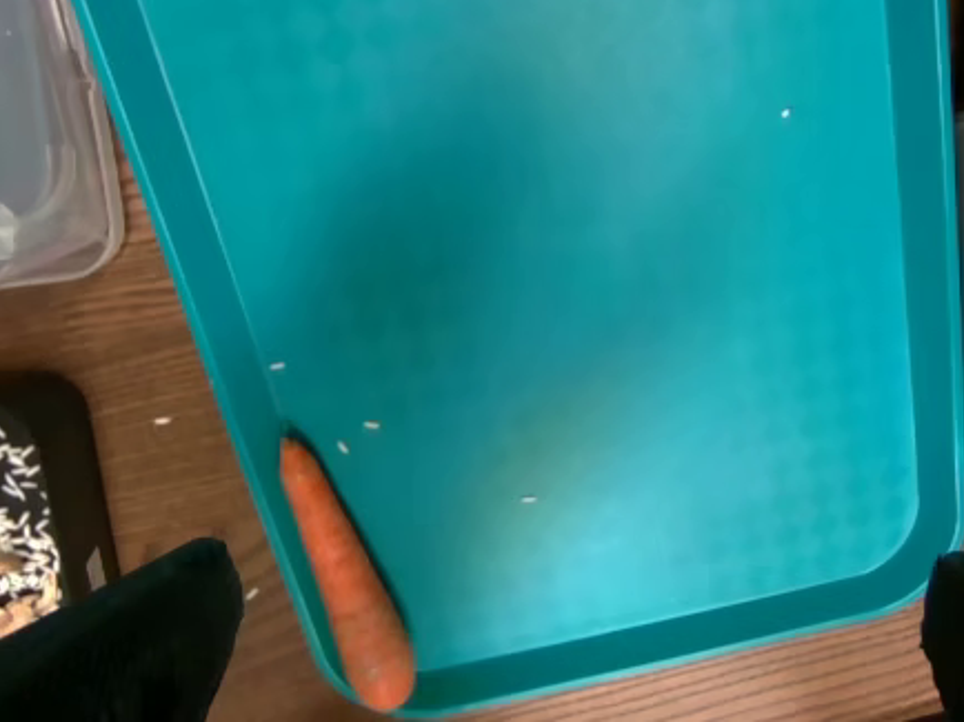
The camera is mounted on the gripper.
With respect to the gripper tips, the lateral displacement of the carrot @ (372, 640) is 9.0 cm left.
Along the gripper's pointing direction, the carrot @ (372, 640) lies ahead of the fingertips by 14.4 cm.
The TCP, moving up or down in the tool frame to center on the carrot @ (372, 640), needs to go 18.3 cm down.
